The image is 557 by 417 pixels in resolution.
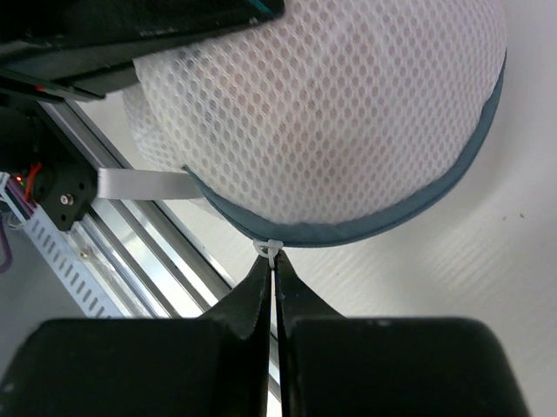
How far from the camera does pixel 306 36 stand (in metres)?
0.111

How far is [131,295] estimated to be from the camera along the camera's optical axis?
30.8 cm

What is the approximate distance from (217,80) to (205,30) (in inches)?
0.58

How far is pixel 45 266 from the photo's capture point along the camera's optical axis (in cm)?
35.4

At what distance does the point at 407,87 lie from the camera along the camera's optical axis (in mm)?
125

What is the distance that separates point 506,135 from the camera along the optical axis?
189 mm

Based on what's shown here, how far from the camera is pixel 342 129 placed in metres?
0.123

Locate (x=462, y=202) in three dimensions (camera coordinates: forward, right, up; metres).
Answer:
(0.200, 0.110, 0.004)

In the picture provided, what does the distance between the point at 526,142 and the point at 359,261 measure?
11.7 cm

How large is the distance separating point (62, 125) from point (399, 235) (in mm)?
322

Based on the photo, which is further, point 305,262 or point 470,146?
point 305,262

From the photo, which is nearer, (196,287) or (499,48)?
(499,48)

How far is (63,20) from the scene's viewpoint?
99mm

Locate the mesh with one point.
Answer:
[321,104]

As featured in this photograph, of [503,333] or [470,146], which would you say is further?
[503,333]

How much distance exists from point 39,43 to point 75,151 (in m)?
0.259

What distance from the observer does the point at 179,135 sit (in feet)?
0.378

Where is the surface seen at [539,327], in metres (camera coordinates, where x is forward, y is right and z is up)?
(0.189, 0.147, -0.066)
